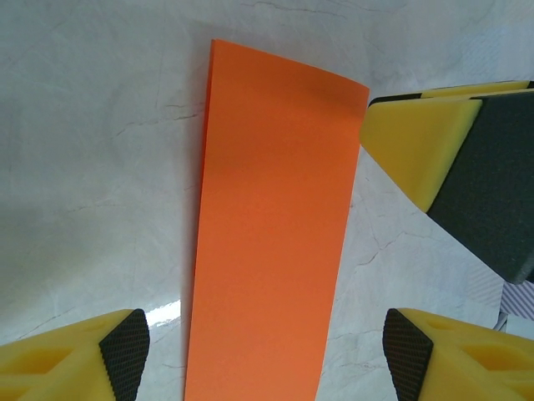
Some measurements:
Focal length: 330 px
1. Tell me the end-effector-frame translation to the orange sheet located at <284, 119>. (in centimeters)
1.0 to the right, 4.0 up, 8.6 forward
